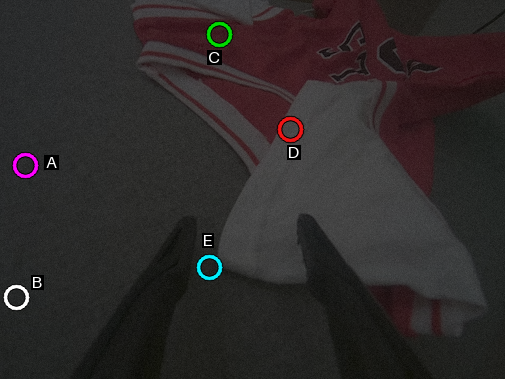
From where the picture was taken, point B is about 8.0 cm away.
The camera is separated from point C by 20.3 cm.
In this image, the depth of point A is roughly 10.7 cm.
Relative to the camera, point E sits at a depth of 10.9 cm.
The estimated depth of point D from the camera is 14.3 cm.
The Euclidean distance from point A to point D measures 12.7 cm.
